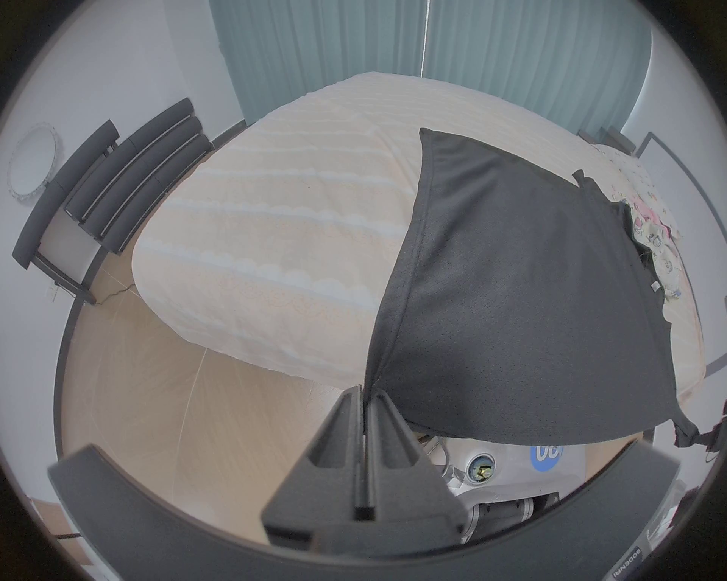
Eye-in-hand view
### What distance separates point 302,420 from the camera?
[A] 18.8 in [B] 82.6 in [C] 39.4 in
A

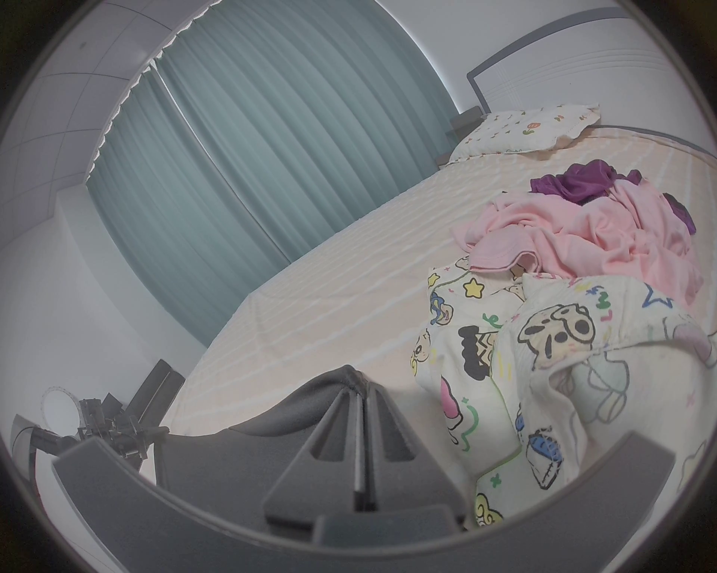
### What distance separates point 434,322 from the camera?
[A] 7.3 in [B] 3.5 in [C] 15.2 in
A

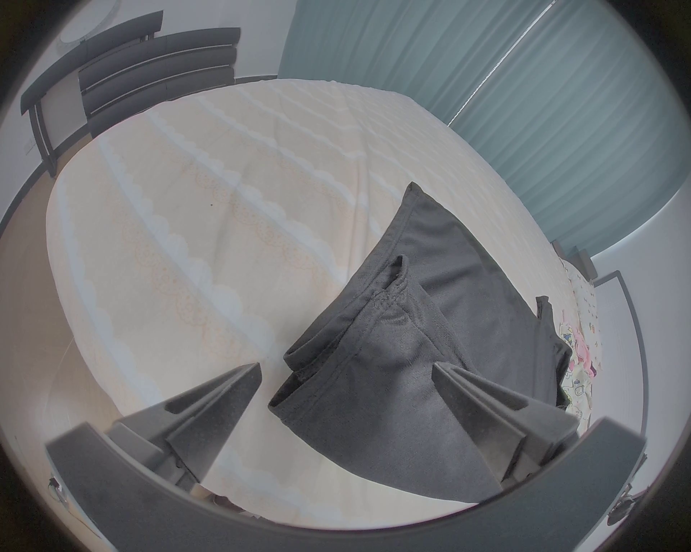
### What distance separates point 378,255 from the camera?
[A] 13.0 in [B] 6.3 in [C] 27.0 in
B

